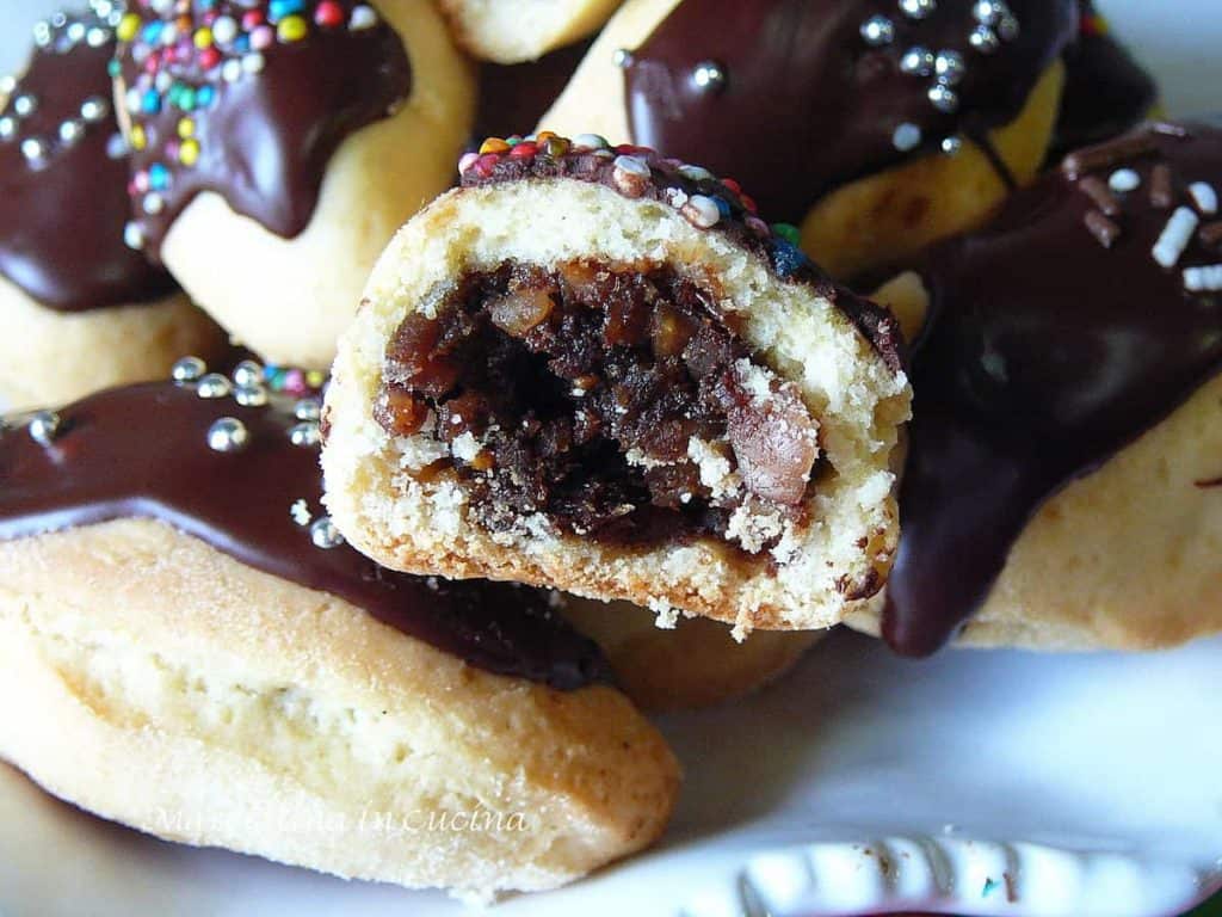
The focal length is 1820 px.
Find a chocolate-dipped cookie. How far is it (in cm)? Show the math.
Position in the image: (617, 394)
Endpoints: (358, 315), (892, 477)
Apparent span = sqrt((892 - 358)**2 + (477 - 315)**2) = 558 px
Real span ~ 3.4 cm
Distance = focal length * real span / apparent span = 1820 * 3.4 / 558 = 11.1 cm
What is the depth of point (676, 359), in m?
0.111
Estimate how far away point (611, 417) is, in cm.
11.3
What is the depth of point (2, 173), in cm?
15.6
